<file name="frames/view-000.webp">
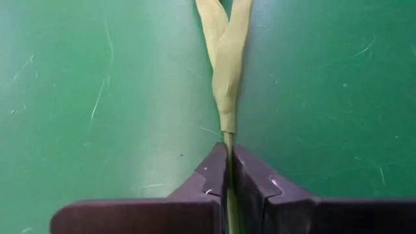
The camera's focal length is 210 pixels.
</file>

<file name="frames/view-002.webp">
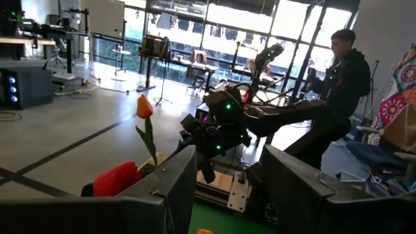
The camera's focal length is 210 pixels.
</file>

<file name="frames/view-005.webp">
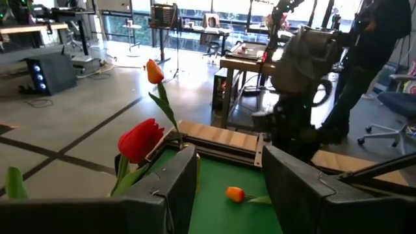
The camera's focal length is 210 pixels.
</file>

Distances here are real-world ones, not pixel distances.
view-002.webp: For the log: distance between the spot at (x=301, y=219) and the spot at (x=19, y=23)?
3810 mm
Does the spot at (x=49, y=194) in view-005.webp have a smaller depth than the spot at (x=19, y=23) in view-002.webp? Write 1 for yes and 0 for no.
1
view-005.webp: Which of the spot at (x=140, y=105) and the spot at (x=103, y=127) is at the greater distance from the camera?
the spot at (x=140, y=105)
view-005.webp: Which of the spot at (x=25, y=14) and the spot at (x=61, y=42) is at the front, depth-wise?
the spot at (x=25, y=14)
